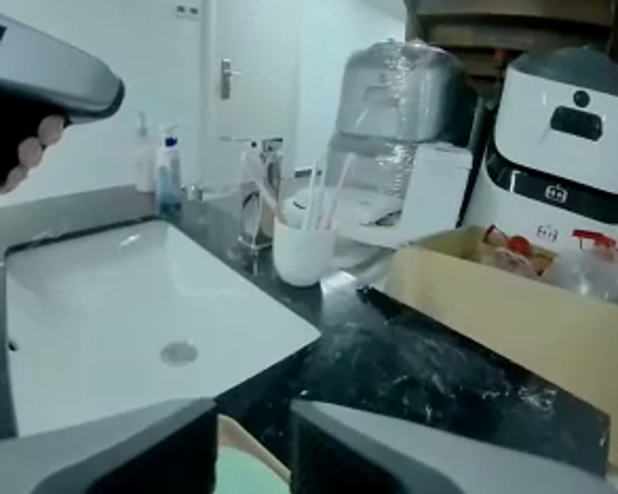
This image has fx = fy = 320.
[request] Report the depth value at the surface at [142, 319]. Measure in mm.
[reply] 464 mm.
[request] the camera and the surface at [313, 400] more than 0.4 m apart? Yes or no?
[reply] No.
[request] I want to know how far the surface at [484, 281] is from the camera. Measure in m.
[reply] 0.58 m.
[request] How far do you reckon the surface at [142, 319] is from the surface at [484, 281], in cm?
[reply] 62 cm.
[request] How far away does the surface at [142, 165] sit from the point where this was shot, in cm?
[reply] 67 cm.
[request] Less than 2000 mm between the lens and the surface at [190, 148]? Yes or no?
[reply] No.
